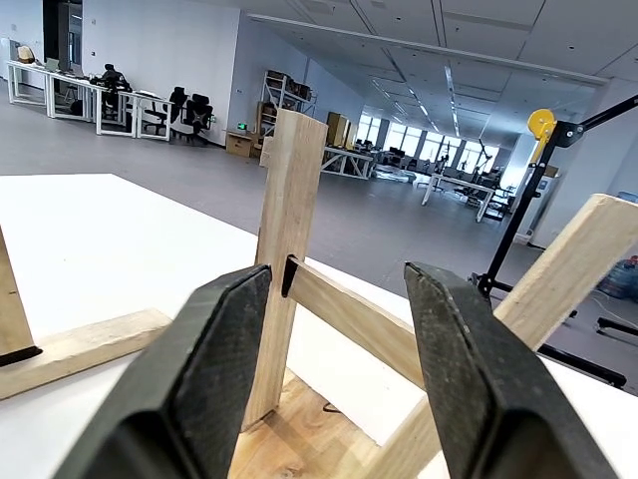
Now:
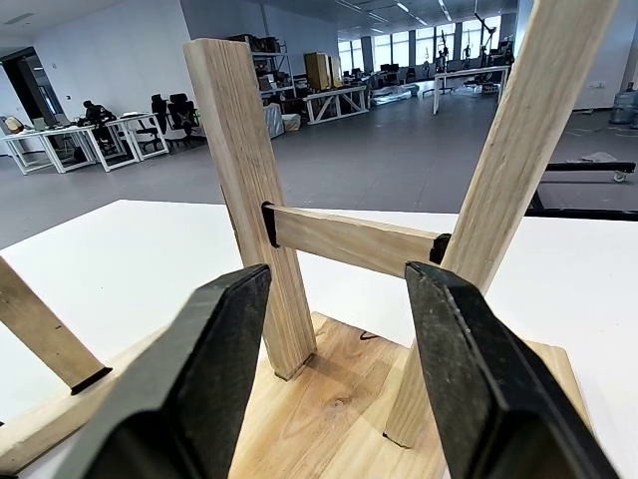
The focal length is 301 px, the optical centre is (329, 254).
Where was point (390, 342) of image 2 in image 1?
[350, 423]
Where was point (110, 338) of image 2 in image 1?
[55, 319]
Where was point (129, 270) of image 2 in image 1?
[98, 251]
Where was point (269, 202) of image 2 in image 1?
[294, 255]
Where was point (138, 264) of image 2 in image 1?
[109, 248]
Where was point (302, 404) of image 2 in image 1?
[252, 463]
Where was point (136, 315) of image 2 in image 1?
[91, 303]
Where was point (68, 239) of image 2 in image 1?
[42, 192]
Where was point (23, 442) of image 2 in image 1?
out of view
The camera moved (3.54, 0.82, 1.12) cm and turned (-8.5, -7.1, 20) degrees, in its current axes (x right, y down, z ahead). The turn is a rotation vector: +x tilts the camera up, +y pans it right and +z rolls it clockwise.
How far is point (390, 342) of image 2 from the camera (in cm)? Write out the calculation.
Match in image 1: (350, 423)
Lens distortion: small
Corrected for the turn = (350, 423) rotated by (8.5, 7.1, -20) degrees = (432, 350)
Parallax in x = 432 - 390 = 42 px
Pixels from centre = 432 - 329 = 103 px
Depth = (focal length × move right - pixels from centre × move ahead) / parallax = (301 × 3.54 - 103 × 1.12) / 42 = (1065.54 - 115.36) / 42 = 950.18 / 42 = 22.6 cm
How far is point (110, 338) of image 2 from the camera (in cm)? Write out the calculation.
Match in image 1: (55, 319)
Lens distortion: small
Corrected for the turn = (55, 319) rotated by (8.5, 7.1, -20) degrees = (150, 343)
Parallax in x = 150 - 110 = 40 px
Pixels from centre = 150 - 329 = -179 px
Depth = (focal length × move right - pixels from centre × move ahead) / parallax = (301 × 3.54 - (-179) × 1.12) / 40 = (1065.54 - (-200.48)) / 40 = 1266.02 / 40 = 31.7 cm
